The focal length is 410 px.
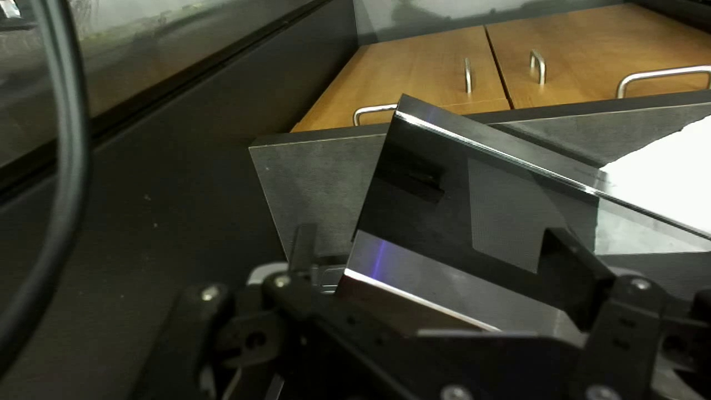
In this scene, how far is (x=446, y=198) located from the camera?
0.319 metres

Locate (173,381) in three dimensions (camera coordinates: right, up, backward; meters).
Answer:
(-0.035, -0.035, -0.078)

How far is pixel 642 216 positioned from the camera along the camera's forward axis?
40.0 centimetres

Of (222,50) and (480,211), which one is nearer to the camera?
(480,211)

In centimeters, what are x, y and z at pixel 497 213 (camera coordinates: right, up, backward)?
(11.2, -1.0, -32.7)

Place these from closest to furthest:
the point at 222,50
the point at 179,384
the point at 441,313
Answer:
the point at 179,384 → the point at 441,313 → the point at 222,50

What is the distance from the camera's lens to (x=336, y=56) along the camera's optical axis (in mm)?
1057

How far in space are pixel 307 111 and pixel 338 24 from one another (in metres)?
0.413

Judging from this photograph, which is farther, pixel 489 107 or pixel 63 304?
pixel 489 107

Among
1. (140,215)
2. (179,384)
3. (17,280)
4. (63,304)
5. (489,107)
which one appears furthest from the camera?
(489,107)

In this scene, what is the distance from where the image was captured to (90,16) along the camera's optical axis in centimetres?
34.8

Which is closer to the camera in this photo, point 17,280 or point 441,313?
point 441,313

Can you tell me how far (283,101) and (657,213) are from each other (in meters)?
0.554

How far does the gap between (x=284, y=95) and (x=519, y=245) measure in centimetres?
53.0

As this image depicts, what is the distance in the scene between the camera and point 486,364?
87mm

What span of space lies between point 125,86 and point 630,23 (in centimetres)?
99.2

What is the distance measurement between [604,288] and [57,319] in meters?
0.345

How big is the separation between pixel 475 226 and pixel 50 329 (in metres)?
0.313

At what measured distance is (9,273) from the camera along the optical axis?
269mm

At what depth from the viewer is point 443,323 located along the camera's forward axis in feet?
0.737

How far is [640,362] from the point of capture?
0.261ft

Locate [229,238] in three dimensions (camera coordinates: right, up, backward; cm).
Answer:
(-16.4, -4.8, -52.2)

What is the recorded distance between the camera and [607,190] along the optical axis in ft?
1.370
